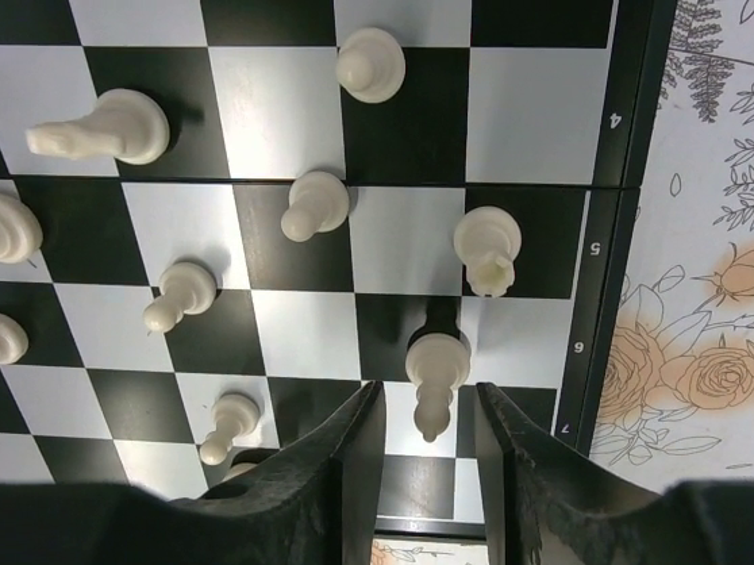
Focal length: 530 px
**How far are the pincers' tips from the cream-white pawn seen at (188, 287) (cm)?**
7.5 centimeters, roughly.

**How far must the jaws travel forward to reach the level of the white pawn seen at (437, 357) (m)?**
Close to 0.013 meters.

